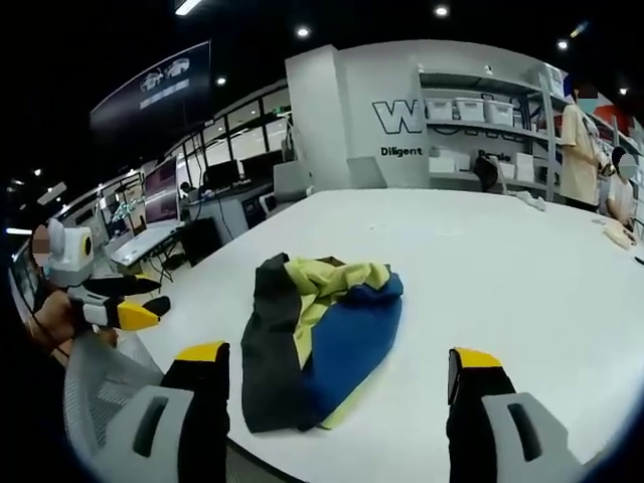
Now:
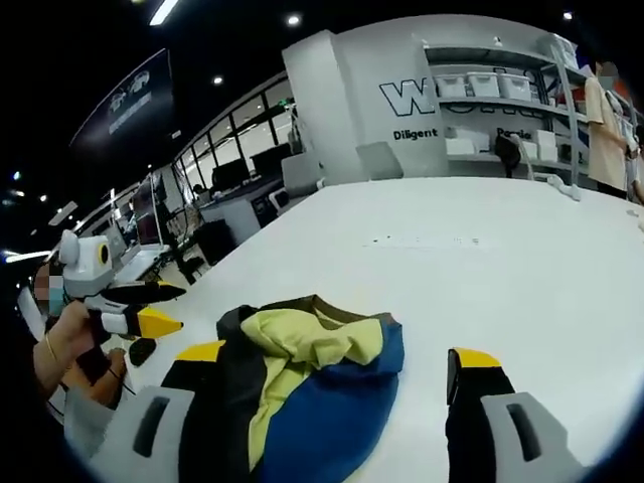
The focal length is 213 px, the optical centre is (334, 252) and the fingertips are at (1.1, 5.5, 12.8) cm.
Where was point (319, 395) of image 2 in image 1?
[345, 313]
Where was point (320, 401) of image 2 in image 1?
[347, 317]
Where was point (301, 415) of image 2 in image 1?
[335, 325]
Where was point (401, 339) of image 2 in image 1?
[399, 278]
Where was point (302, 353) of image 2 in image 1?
[334, 283]
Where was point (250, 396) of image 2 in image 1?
[289, 320]
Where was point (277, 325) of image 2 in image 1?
[310, 266]
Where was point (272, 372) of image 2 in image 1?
[305, 303]
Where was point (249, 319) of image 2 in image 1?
[289, 262]
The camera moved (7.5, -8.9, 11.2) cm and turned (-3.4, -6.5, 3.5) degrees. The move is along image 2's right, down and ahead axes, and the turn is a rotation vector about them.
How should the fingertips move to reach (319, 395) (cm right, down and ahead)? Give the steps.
Match in image 1: (345, 313)
Lens distortion: too large to triangulate
Depth ≈ 19.2 cm
Right of the camera ≈ -1.6 cm
Down from the camera ≈ 15.6 cm
Offset = (right, down, depth) - fingertips = (-1.6, 15.6, 19.2) - (1.1, 5.5, 12.8) = (-2.7, 10.1, 6.4) cm
If I closed now, would that point be between the fingertips? no
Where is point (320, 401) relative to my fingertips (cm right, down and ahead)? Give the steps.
Match in image 1: (347, 317)
Lens distortion: too large to triangulate
Depth ≈ 18.6 cm
Right of the camera ≈ -1.5 cm
Down from the camera ≈ 16.0 cm
Offset = (right, down, depth) - fingertips = (-1.5, 16.0, 18.6) - (1.1, 5.5, 12.8) = (-2.6, 10.5, 5.8) cm
If I closed now, would that point be between the fingertips? no
